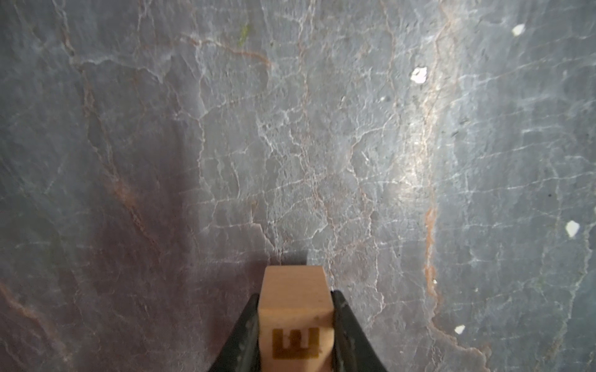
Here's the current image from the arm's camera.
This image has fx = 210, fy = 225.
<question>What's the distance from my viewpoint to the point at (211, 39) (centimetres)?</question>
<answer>9.6 cm</answer>
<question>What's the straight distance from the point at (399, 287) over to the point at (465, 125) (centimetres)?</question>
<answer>8.9 cm</answer>
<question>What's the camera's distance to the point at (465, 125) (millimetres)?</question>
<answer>101 mm</answer>
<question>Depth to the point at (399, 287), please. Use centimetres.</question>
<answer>12.4 cm</answer>
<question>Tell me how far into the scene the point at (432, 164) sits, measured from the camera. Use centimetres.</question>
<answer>10.6 cm</answer>
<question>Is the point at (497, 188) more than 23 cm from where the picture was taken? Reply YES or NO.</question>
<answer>NO</answer>
